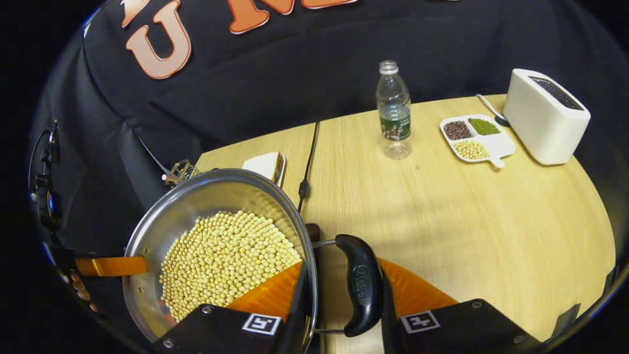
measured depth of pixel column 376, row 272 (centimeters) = 10.4
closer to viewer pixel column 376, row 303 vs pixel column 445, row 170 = pixel column 376, row 303
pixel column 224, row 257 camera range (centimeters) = 19.9
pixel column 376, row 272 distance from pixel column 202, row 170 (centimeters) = 67.3
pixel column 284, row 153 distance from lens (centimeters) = 55.8
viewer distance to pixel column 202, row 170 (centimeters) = 63.6
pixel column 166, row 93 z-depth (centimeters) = 58.9
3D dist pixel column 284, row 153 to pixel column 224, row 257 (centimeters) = 39.7
